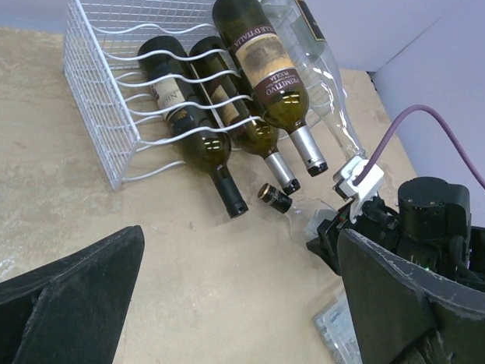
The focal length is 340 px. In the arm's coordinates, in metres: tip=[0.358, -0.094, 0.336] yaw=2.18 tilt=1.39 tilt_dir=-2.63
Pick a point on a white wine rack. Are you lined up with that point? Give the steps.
White wine rack: pixel (115, 17)
Spot straight below the gripper: (116, 320)
Gap right in the picture ≈ -0.093 m
Gap up in the picture ≈ 0.343 m
Picture right, in the arm's axes = (cos(yaw), sin(yaw)) = (cos(2.18), sin(2.18)) = (-0.572, 0.820)
Picture up, in the arm's axes = (-sin(yaw), cos(yaw)) = (-0.820, -0.572)
Move = gap right × picture right + gap up × picture up = -0.093 × (-0.572, 0.820) + 0.343 × (-0.820, -0.572) = (-0.228, -0.272) m
Goal = tip + move = (0.358, -0.094) + (-0.228, -0.272) = (0.130, -0.366) m
Distance to move = √((-0.228)² + (-0.272)²) = 0.355 m
Lined up (within 0.02 m)? 0.355 ≥ 0.02, so no
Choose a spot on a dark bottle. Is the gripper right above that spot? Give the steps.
Dark bottle: pixel (255, 134)
Spot straight below the gripper: (116, 320)
Gap right in the picture ≈ 0.137 m
Gap up in the picture ≈ 0.266 m
Picture right, in the arm's axes = (cos(yaw), sin(yaw)) = (cos(2.18), sin(2.18)) = (-0.572, 0.820)
Picture up, in the arm's axes = (-sin(yaw), cos(yaw)) = (-0.820, -0.572)
Move = gap right × picture right + gap up × picture up = 0.137 × (-0.572, 0.820) + 0.266 × (-0.820, -0.572) = (-0.296, -0.040) m
Goal = tip + move = (0.358, -0.094) + (-0.296, -0.040) = (0.062, -0.134) m
Distance to move = √((-0.296)² + (-0.040)²) = 0.299 m
Lined up (within 0.02 m)? 0.299 ≥ 0.02, so no
